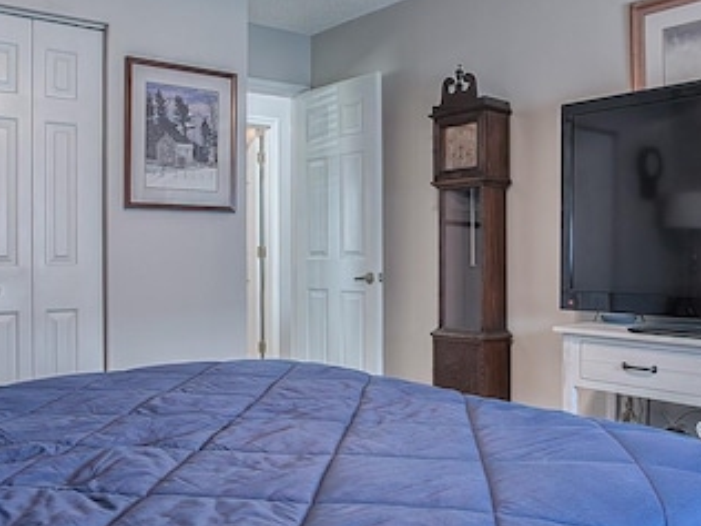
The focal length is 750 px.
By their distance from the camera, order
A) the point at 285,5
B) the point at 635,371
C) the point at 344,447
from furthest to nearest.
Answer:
the point at 285,5 > the point at 635,371 > the point at 344,447

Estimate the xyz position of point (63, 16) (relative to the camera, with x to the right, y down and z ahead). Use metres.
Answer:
(-1.25, -1.07, 3.24)

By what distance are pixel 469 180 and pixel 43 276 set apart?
2.01 metres

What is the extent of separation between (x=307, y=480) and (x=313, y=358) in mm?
3674

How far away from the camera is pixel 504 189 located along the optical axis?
147 inches

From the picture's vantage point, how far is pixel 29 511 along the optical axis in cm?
95

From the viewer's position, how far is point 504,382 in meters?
3.70

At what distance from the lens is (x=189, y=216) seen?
143 inches

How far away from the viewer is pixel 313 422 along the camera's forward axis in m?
1.41

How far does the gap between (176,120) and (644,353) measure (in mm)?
2287

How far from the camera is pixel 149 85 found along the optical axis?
3.47 metres

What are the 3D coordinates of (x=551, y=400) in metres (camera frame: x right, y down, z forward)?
(0.95, 0.65, 3.61)

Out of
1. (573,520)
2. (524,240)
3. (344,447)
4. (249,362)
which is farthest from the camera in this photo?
(524,240)

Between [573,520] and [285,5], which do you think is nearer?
[573,520]

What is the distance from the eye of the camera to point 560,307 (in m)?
3.37

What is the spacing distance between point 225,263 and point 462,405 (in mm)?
2367

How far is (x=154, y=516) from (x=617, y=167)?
2.55 meters

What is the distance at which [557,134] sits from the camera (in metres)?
3.52

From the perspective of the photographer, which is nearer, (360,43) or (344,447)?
(344,447)

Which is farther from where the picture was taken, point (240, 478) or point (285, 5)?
point (285, 5)

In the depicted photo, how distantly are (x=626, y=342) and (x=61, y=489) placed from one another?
2255 millimetres

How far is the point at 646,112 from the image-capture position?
292 centimetres

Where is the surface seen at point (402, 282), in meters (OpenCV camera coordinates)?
(0.29, 0.12, 4.34)
